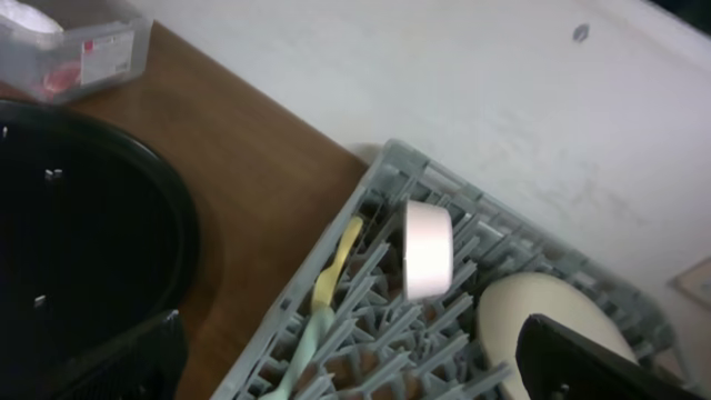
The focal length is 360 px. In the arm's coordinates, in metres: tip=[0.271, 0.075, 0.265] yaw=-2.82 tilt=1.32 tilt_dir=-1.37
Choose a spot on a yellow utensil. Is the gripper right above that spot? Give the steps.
Yellow utensil: pixel (327, 281)
Spot straight below the gripper: below the image
Error right in the image ≈ 0.075 m
Error up in the image ≈ 0.197 m
Image right, in the arm's axes = (cos(yaw), sin(yaw)) = (cos(-2.82), sin(-2.82)) = (-0.949, -0.316)
Image up, in the arm's axes = (-sin(yaw), cos(yaw)) = (0.316, -0.949)
Move = error right × image right + error up × image up = 0.075 × (-0.949, -0.316) + 0.197 × (0.316, -0.949) = (-0.009, -0.211) m
Target = tip + move = (0.271, 0.075) + (-0.009, -0.211) = (0.262, -0.136) m
Length of the move = √((-0.009)² + (-0.211)²) = 0.211 m
Lined up (within 0.02 m)? 0.211 ≥ 0.02, so no
